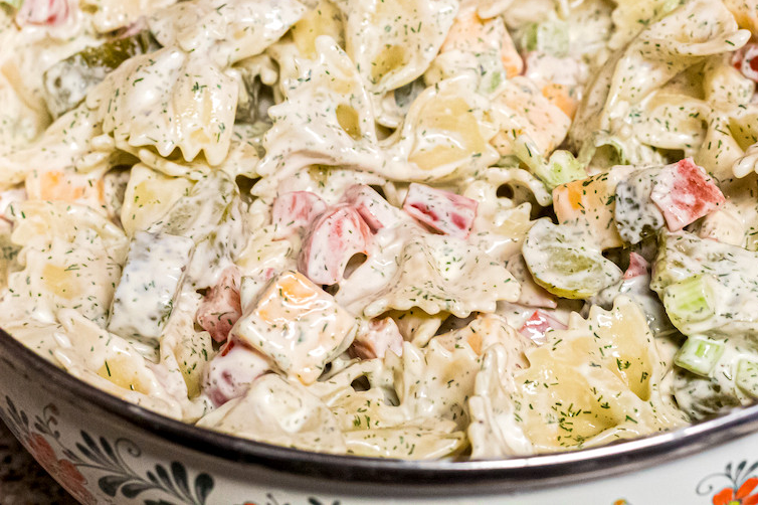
| width of the diced orange cheddar cheese near (297, 326) | 19 millimeters |
| sensor-to-sliced celery near (551, 166) distance | 357 millimeters |
| the diced dill pickle near (89, 69) estimated length | 31 millimeters |
